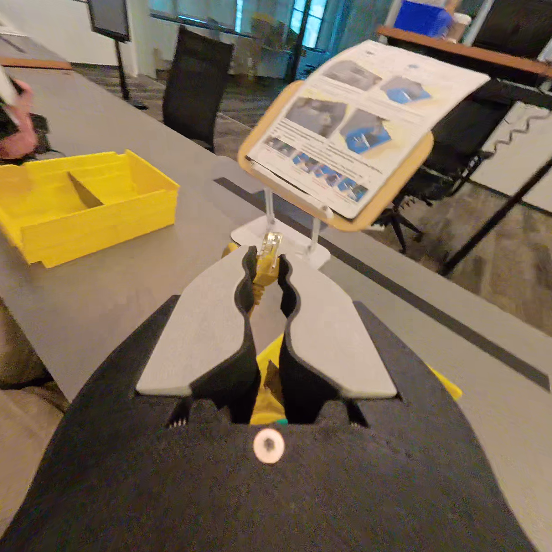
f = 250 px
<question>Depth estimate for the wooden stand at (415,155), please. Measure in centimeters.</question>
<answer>44.1</answer>
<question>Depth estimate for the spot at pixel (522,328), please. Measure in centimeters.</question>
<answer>61.8</answer>
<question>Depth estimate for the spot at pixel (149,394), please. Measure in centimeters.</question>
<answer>6.1</answer>
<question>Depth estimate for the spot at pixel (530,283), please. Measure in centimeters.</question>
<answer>217.2</answer>
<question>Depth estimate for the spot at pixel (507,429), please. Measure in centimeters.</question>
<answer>42.5</answer>
